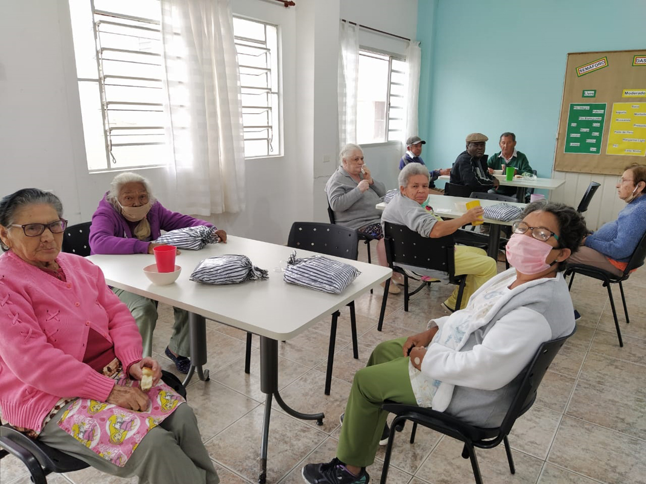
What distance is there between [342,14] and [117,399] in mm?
5067

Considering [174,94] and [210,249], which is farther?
[174,94]

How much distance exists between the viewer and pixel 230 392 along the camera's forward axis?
2.32 meters

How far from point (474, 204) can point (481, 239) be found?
569 mm

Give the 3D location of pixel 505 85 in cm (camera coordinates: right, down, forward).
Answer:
(250, -214, 630)

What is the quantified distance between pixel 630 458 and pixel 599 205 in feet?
15.8

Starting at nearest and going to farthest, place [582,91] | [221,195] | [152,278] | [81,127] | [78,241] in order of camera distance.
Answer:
[152,278], [78,241], [81,127], [221,195], [582,91]

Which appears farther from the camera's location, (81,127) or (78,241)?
(81,127)

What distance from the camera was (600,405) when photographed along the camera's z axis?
89.7 inches

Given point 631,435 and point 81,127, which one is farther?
point 81,127

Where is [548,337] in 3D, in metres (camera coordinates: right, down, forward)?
(0.62, 0.27, 1.27)

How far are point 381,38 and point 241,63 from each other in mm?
2532

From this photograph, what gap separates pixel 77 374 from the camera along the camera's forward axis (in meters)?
1.30

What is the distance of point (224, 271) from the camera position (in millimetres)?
1784

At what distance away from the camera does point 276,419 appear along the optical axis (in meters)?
2.12

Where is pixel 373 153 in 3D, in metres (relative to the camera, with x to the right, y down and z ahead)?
(0.70, -1.21, 6.30)

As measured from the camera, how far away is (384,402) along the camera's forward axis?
1519mm

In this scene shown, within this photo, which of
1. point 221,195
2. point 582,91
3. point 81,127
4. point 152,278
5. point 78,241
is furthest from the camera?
point 582,91

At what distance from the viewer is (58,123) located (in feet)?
9.80

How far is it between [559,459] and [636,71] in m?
5.30

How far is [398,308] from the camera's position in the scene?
3408 millimetres

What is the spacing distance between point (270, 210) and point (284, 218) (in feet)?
0.84

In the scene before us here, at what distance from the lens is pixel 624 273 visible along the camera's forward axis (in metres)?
2.83
